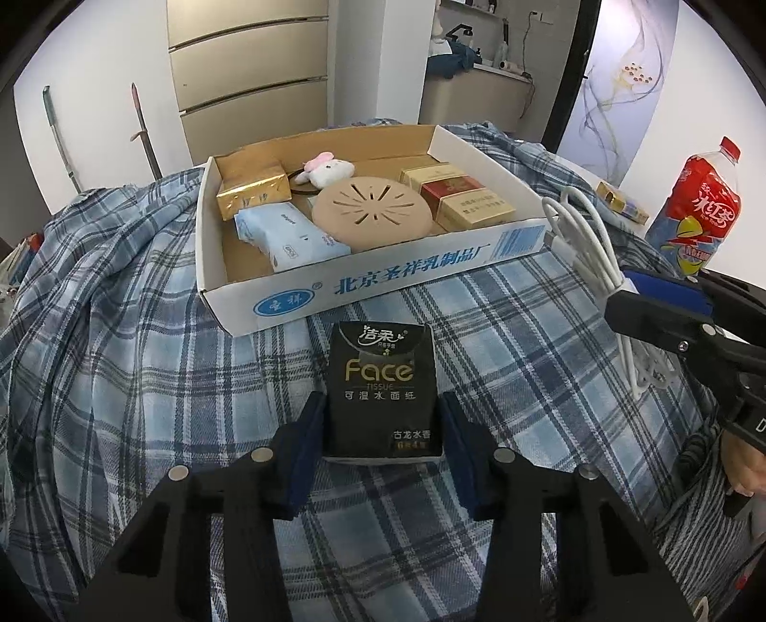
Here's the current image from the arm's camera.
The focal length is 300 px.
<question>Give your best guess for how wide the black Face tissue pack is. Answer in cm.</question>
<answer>4.5</answer>
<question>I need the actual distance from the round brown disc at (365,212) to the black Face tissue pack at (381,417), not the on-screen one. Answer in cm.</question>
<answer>13.0</answer>
